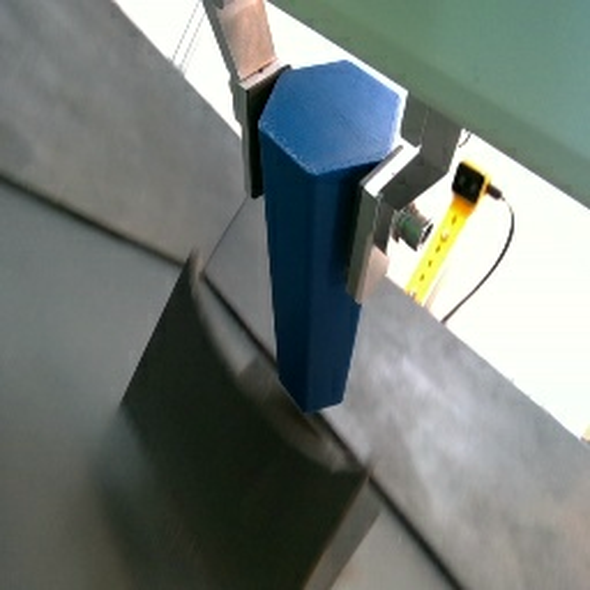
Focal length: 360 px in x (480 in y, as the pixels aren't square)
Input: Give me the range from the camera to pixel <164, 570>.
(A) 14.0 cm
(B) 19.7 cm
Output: A
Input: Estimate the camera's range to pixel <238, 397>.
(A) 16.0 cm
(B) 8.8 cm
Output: A
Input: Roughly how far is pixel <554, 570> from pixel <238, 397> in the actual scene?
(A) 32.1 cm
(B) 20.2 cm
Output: A
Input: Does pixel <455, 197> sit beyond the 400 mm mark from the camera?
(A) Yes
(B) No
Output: A
